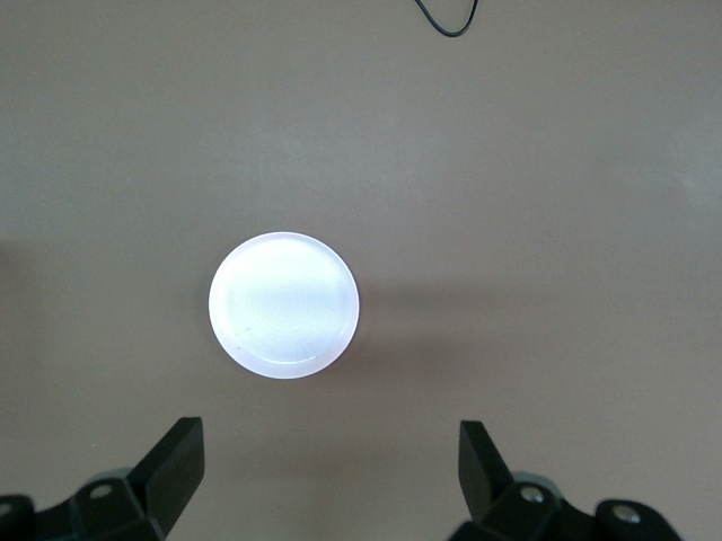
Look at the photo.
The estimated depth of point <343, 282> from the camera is 0.547 meters.
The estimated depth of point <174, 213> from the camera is 0.542 meters.
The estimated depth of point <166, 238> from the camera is 0.545 meters.
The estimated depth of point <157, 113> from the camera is 0.529 meters.
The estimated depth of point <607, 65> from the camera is 0.539 meters.
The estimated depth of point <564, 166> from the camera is 0.550 meters.
